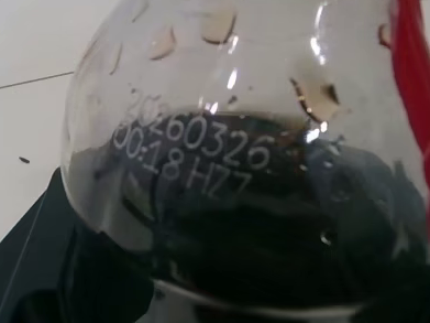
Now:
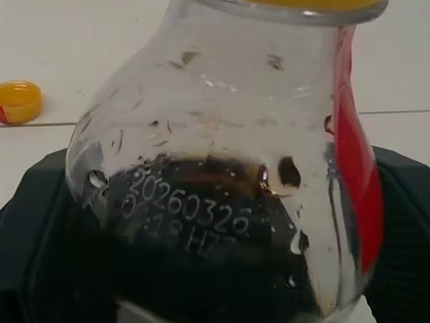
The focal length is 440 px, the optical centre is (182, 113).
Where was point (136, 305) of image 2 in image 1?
moved
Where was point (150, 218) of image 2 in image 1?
moved
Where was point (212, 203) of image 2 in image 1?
moved
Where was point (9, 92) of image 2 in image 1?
out of view
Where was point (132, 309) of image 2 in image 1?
moved
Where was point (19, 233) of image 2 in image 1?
on the gripper
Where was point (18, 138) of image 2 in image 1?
out of view
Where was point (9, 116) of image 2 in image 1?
out of view
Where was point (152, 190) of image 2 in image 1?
moved
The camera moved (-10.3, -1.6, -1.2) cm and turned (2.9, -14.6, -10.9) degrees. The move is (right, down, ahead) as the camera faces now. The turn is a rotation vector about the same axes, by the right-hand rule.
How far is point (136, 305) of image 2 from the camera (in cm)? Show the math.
Same point in image 1: it moved, so can't triangulate
Depth by eye ≈ 6.8 cm
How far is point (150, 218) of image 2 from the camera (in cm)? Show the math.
Same point in image 1: it moved, so can't triangulate
Depth by eye ≈ 6.8 cm
